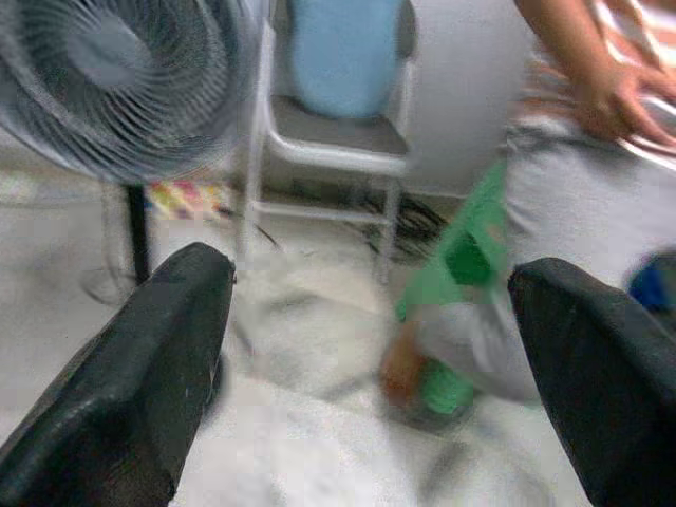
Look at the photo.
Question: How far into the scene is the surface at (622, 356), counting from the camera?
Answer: 65 millimetres.

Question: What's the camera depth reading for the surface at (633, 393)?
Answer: 64 millimetres.

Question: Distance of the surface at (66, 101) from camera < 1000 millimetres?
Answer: Yes.

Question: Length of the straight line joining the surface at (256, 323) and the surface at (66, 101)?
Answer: 690 millimetres.

